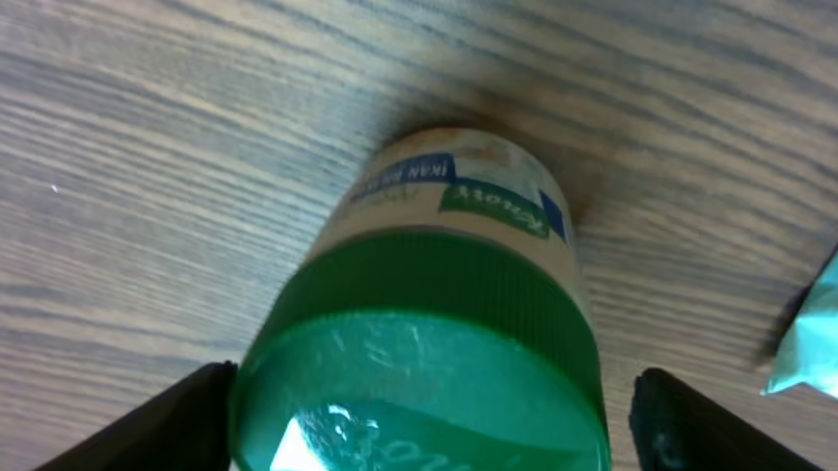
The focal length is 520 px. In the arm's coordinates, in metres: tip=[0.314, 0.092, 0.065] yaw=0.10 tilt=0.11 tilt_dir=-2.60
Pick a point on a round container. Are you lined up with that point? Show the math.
Round container: pixel (417, 387)
Going straight down, the gripper lands at: (438, 392)
Error right in the picture ≈ -0.002 m
Error up in the picture ≈ 0.013 m
Picture right, in the arm's axes = (cos(yaw), sin(yaw)) = (cos(0.10), sin(0.10)) = (0.995, 0.100)
Picture up, in the arm's axes = (-sin(yaw), cos(yaw)) = (-0.100, 0.995)
Move = error right * picture right + error up * picture up = -0.002 * (0.995, 0.100) + 0.013 * (-0.100, 0.995) = (-0.003, 0.013) m
New position = tip + move = (0.314, 0.092) + (-0.003, 0.013) = (0.311, 0.105) m
Length of the move = sqrt((-0.003)^2 + 0.013^2) = 0.013 m
Lined up (within 0.02 m)? 0.013 < 0.02, so yes
